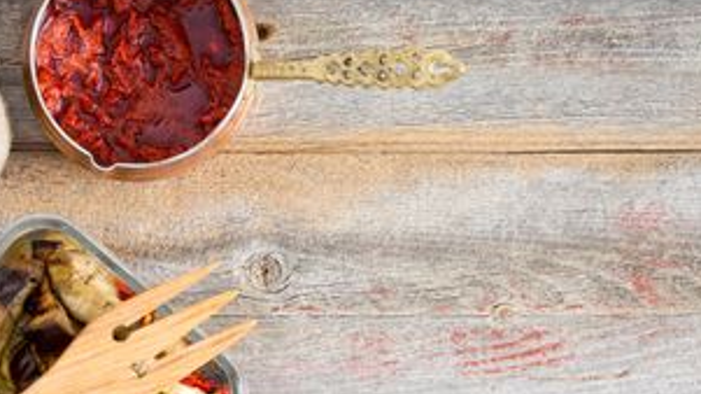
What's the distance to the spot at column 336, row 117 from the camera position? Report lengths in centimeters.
102 cm from the camera.
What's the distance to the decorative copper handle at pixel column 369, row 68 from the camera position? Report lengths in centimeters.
101 cm from the camera.
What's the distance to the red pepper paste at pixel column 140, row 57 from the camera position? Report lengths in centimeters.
97 cm from the camera.
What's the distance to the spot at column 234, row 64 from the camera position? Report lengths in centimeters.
97 cm from the camera.
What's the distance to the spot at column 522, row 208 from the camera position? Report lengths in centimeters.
103 cm from the camera.
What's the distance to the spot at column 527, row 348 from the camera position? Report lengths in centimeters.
102 cm from the camera.
